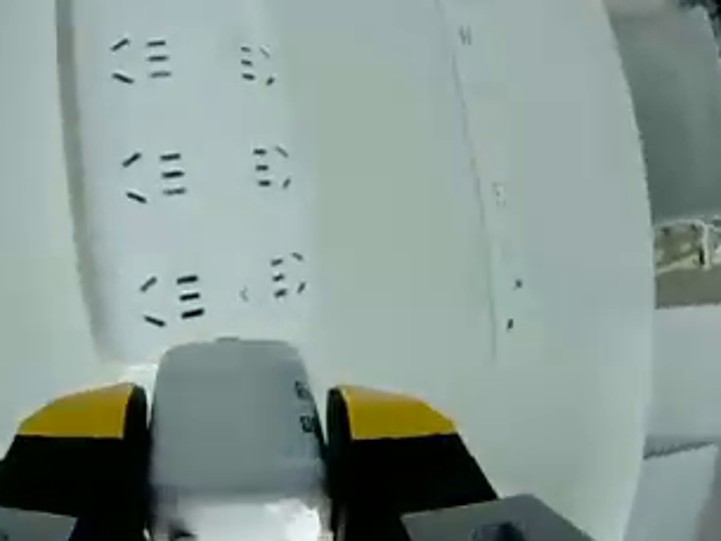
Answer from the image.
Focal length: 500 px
In camera coordinates, the power strip at pixel [187, 154] has a depth of 0.168 metres.
The white charger at pixel [237, 450] sits 0.086 metres from the camera.
The distance from the camera to the surface at [143, 171] is 0.160 metres.
Seen from the camera, the surface at [551, 487] lies further off than the surface at [72, 216] by about 0.325 metres.
Between the surface at [462, 150] and the surface at [469, 480], the one that comes first in depth is the surface at [469, 480].
